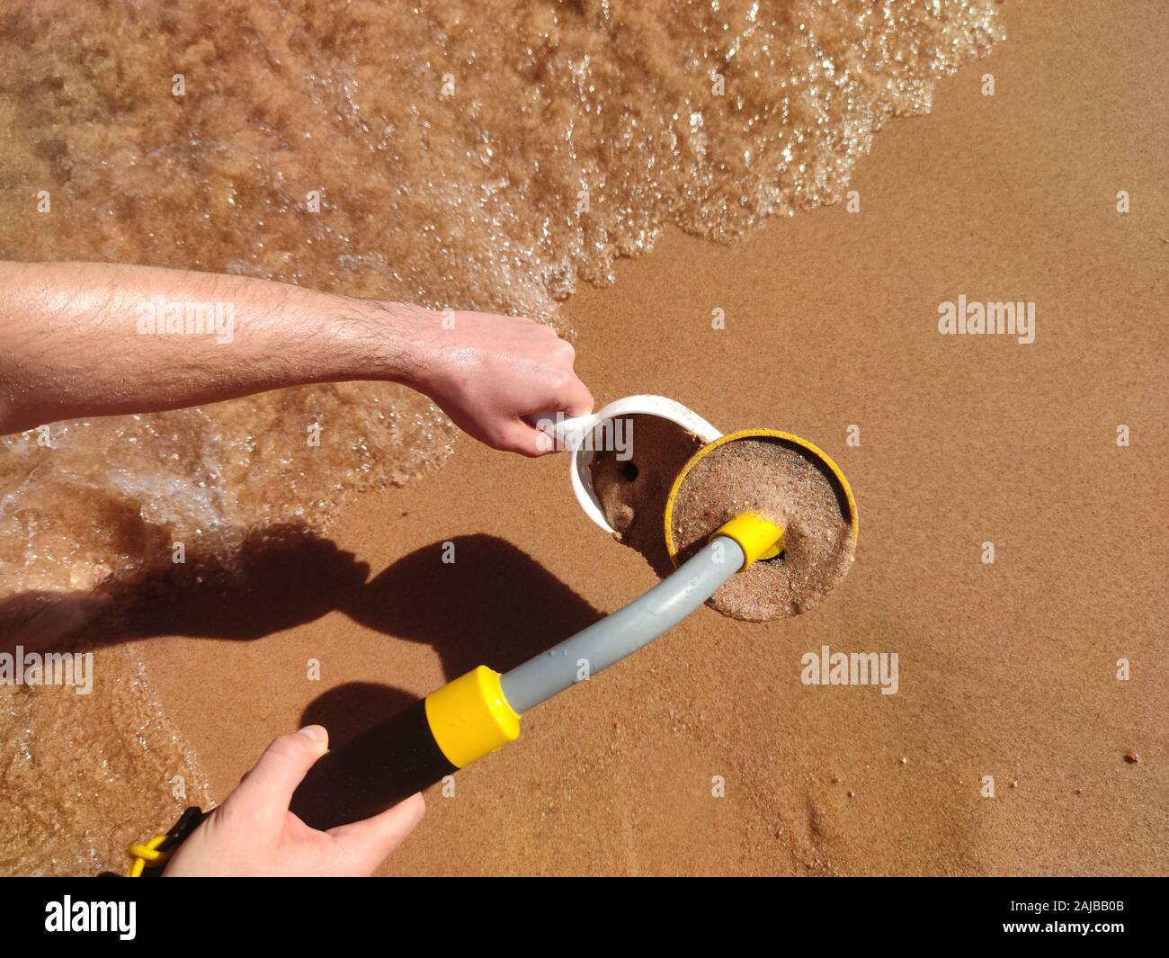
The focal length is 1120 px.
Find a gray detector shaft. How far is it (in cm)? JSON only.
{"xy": [624, 627], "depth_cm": 71.4}
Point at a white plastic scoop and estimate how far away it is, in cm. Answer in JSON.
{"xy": [587, 431], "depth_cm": 84.6}
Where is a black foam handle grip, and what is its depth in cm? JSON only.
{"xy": [372, 771], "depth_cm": 74.2}
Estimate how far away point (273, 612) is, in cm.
95.4
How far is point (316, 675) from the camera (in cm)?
93.0
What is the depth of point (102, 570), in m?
0.98
